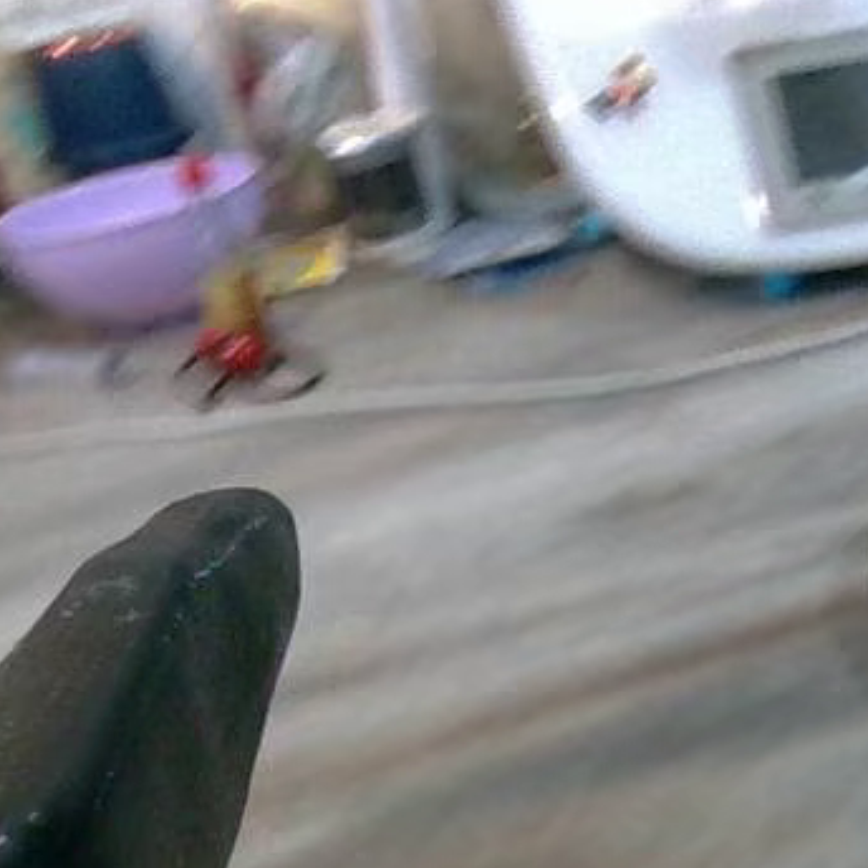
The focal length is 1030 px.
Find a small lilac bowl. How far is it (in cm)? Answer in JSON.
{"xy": [117, 248], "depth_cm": 47.5}
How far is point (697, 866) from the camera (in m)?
0.20
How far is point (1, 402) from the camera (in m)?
0.46
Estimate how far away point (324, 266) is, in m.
0.55
